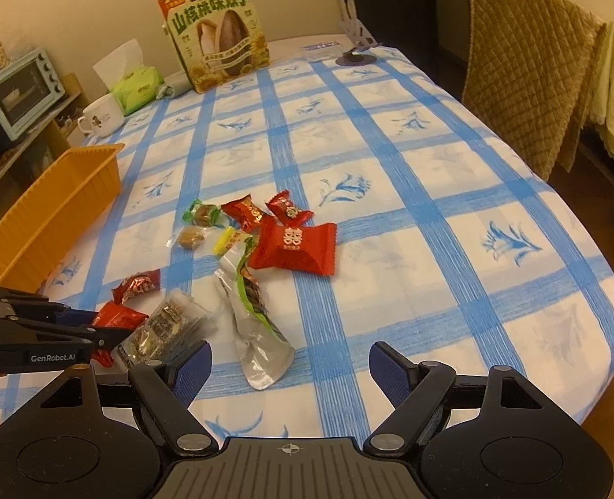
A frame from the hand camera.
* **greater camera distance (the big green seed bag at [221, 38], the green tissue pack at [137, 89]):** the green tissue pack
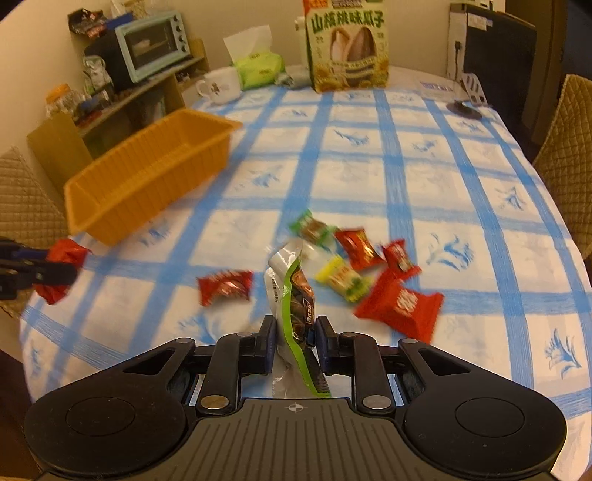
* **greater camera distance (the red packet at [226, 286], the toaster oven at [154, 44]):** the toaster oven
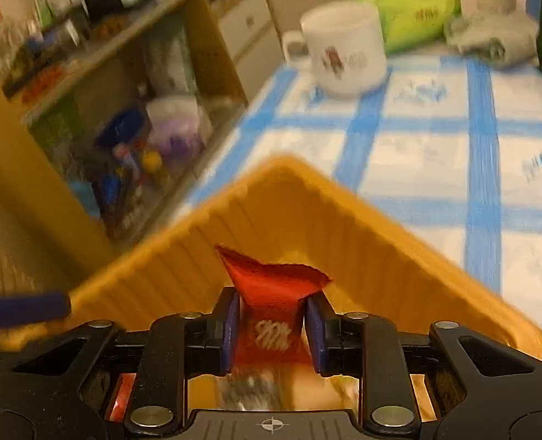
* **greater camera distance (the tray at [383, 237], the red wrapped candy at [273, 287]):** the tray
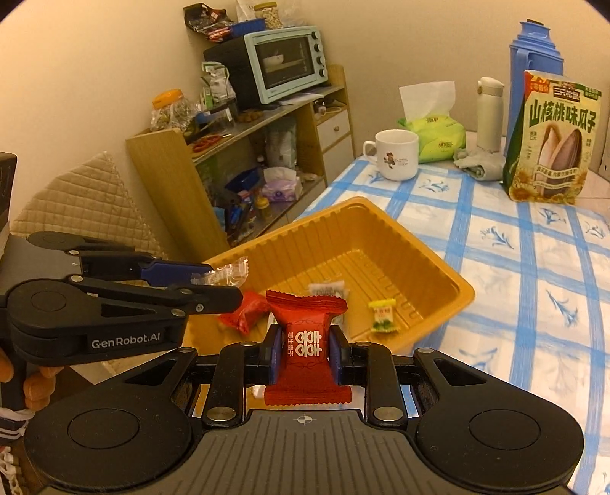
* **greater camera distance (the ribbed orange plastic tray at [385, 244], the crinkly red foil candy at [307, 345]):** the ribbed orange plastic tray
